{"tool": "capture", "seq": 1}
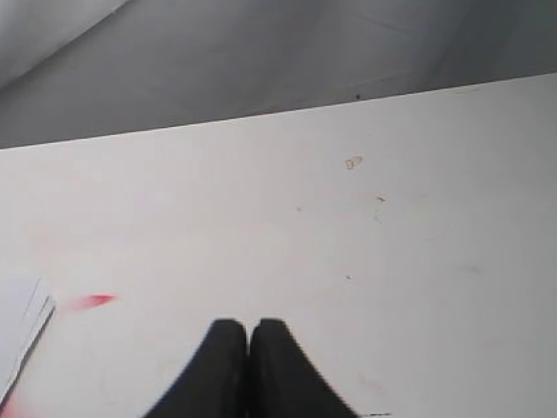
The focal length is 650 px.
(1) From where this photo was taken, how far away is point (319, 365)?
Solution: Looks like 370 mm.
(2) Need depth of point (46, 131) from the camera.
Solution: About 1000 mm.
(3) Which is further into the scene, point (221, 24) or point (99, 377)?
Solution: That's point (221, 24).
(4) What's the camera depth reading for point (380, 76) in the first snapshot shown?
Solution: Somewhere near 976 mm.
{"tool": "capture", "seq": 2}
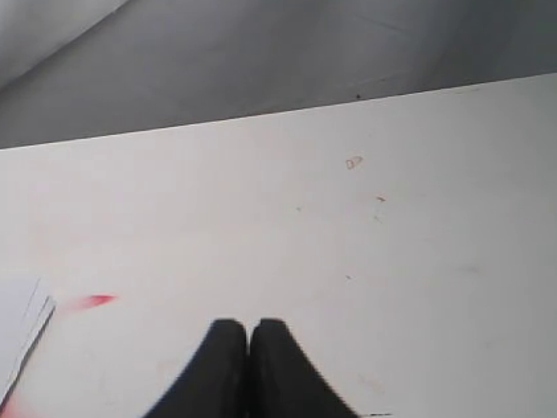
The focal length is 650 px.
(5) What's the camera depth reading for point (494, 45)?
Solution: Roughly 954 mm.
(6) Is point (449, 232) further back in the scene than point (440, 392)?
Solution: yep
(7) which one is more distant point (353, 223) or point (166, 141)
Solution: Point (166, 141) is farther.
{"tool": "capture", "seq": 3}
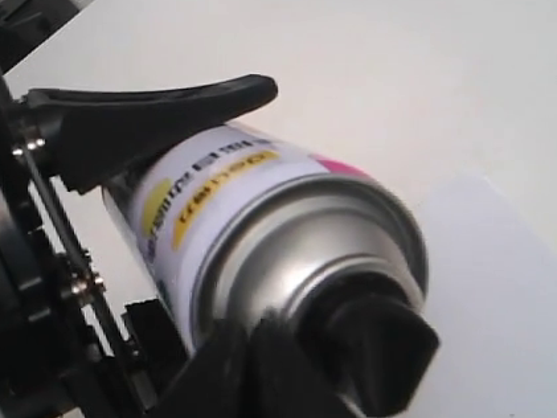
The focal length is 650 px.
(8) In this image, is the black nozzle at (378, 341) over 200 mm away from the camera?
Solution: nope
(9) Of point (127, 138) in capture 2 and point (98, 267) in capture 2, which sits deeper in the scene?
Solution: Point (127, 138) in capture 2, it's more distant.
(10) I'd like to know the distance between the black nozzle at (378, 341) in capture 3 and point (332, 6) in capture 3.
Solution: That's roughly 414 mm.
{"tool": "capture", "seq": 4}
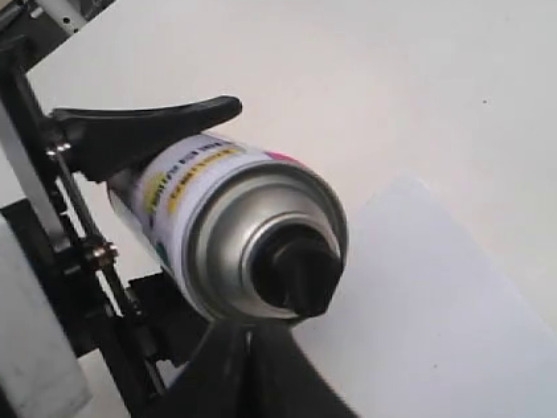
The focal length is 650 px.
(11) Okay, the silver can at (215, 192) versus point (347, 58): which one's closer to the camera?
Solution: The silver can at (215, 192) is closest.
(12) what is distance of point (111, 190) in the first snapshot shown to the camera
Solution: The camera is 586 mm from point (111, 190) in the first snapshot shown.
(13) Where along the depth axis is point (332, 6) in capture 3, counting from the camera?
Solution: It's roughly 495 mm from the lens.
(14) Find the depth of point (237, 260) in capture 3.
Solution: I'd say 139 mm.
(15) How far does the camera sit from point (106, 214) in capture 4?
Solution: Somewhere near 562 mm.
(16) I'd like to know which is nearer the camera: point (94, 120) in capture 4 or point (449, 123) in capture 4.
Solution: Point (94, 120) in capture 4 is closer to the camera.
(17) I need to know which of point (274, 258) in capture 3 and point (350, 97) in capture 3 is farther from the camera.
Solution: Point (350, 97) in capture 3 sits farther back.
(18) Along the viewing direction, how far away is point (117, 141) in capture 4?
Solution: I'd say 251 mm.
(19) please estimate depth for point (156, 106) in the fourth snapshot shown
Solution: The depth is 626 mm.
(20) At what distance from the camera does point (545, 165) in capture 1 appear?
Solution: That's 525 mm.
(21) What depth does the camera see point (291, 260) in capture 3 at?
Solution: I'd say 135 mm.
